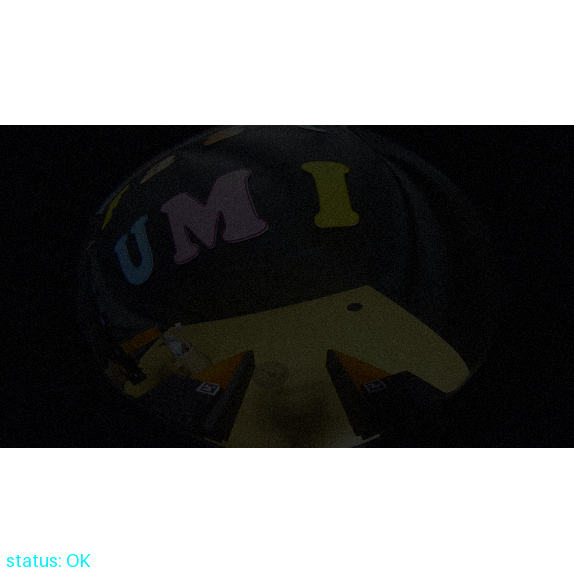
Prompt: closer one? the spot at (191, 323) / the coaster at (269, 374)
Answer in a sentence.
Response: For the spot at (191, 323) versus the coaster at (269, 374), closer to the camera is the coaster at (269, 374).

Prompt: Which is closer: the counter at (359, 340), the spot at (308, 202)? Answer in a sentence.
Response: Of the two, the counter at (359, 340) and the spot at (308, 202), the one nearest the camera is the counter at (359, 340).

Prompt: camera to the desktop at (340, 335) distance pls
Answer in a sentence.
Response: In this image, the depth of the desktop at (340, 335) is roughly 35.1 cm.

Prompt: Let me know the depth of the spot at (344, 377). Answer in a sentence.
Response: The picture puts the spot at (344, 377) at a depth of 8.6 cm.

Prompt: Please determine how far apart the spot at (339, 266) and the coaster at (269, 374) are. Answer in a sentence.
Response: The segment joining the spot at (339, 266) and the coaster at (269, 374) has a length of 46.4 cm.

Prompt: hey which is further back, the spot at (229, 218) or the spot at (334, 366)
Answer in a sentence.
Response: Between the spot at (229, 218) and the spot at (334, 366), the object deeper in the scene is the spot at (229, 218).

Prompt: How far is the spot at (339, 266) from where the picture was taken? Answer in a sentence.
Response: From the viewpoint of this photo, the spot at (339, 266) is 51.3 cm away.

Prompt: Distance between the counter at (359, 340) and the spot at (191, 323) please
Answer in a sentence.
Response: Going straight from the counter at (359, 340) to the spot at (191, 323) covers 74.2 cm.

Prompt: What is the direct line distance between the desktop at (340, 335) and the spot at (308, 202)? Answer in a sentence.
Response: The Euclidean distance from the desktop at (340, 335) to the spot at (308, 202) measures 46.1 cm.

